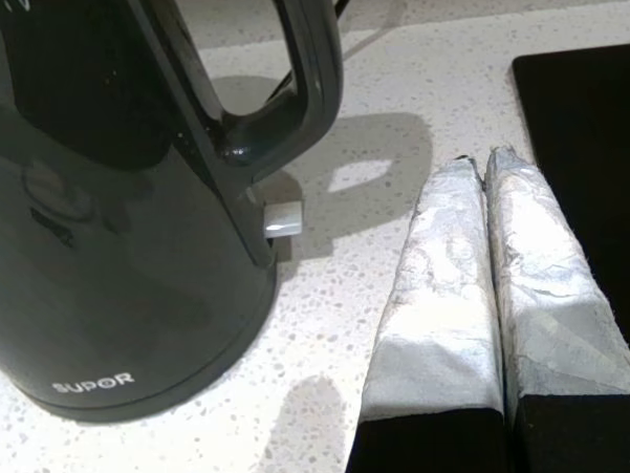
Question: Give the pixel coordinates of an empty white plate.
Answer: not visible

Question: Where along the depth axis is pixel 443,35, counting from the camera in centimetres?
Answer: 46.9 centimetres

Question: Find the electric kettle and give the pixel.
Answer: 12,133

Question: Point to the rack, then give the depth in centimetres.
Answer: no rack in view

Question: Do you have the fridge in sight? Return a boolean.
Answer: false

